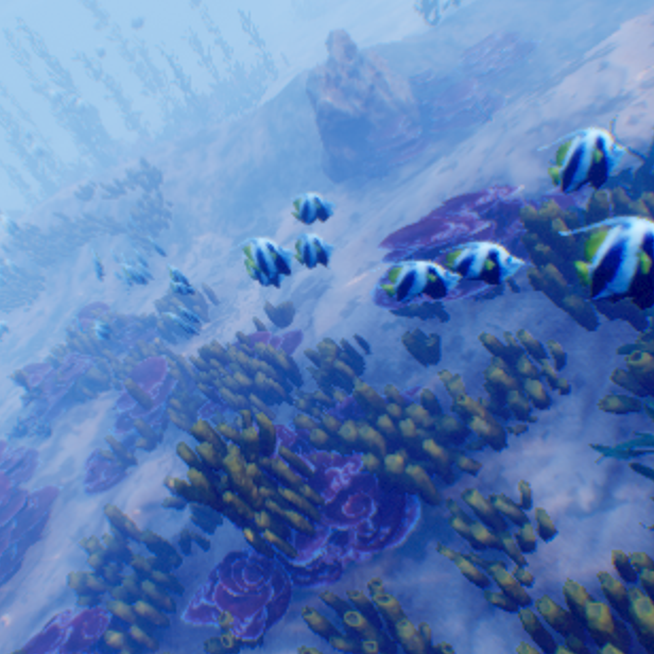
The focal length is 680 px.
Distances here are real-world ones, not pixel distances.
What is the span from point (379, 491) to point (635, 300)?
3403 mm

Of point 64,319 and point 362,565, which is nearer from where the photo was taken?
point 362,565

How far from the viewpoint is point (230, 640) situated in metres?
6.25

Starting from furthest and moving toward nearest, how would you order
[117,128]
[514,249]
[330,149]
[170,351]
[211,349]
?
[117,128] > [330,149] > [170,351] > [211,349] > [514,249]

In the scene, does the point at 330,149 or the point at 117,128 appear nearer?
the point at 330,149

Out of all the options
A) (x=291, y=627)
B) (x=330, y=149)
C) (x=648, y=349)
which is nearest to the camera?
(x=648, y=349)

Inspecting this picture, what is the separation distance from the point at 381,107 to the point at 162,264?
6965mm

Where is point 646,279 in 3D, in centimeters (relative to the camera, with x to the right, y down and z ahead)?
(186, -28, 427)

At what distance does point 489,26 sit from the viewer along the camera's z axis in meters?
16.9

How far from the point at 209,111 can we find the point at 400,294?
91.6 ft

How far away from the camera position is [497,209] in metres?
7.62

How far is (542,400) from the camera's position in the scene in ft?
21.1

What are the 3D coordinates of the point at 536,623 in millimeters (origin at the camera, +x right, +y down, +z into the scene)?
(1419, 2057, 4948)

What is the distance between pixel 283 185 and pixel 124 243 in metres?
5.04

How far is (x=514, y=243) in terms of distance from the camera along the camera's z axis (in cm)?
770

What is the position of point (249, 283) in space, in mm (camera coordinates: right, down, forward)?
(-1678, -912, 14111)

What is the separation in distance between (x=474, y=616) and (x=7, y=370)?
1539 cm

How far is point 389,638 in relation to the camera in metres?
5.94

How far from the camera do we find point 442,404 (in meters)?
7.33

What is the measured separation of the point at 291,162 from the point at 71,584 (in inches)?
466

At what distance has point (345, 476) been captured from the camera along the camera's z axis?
6.61 meters

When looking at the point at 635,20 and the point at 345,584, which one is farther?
the point at 635,20

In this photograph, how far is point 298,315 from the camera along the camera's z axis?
10.8 meters
